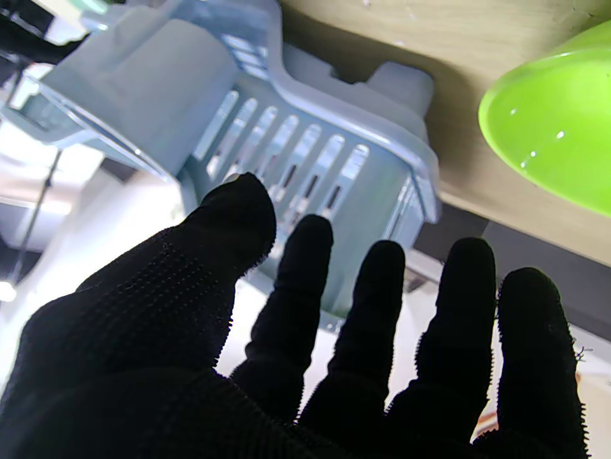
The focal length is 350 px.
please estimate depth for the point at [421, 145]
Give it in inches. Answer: 9.1 inches
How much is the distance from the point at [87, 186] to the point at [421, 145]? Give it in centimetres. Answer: 124.0 centimetres
